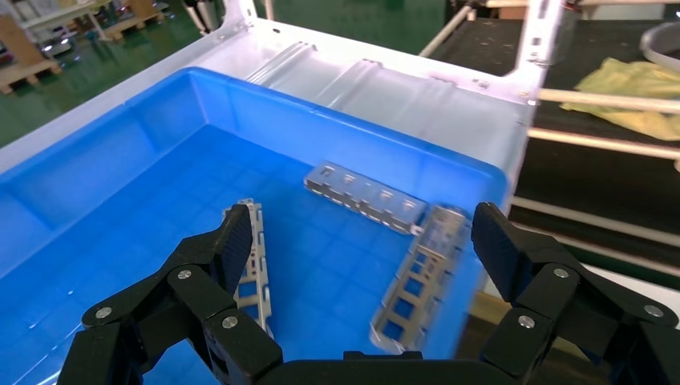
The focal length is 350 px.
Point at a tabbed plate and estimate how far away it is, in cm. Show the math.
Location: (366, 197)
Edge pixels: (308, 173), (420, 220)
Span in pixels = √((420 - 308)² + (220 - 173)²) = 121 px
Actual span ≈ 11.7 cm
Depth = focal length · actual span / span in pixels = 350 · 11.7 / 121 = 33.8 cm
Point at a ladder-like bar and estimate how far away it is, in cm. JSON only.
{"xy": [417, 277], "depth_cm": 27.6}
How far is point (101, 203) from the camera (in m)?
0.347
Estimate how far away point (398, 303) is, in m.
0.263
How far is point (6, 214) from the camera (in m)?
0.284
